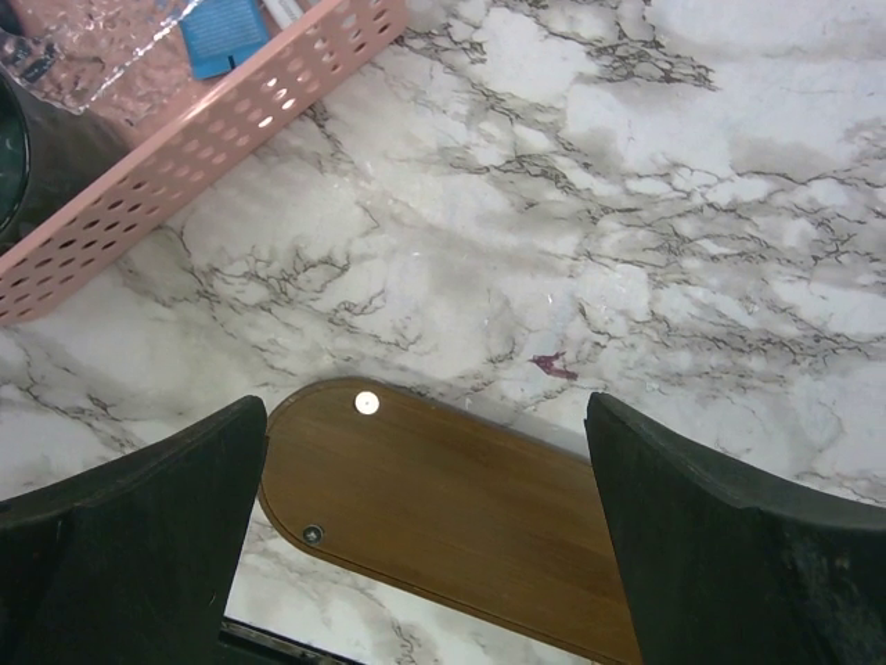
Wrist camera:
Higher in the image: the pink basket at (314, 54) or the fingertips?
The pink basket at (314, 54).
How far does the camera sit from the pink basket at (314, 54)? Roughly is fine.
Approximately 238 millimetres.
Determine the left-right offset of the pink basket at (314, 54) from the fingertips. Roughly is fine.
52 millimetres left.
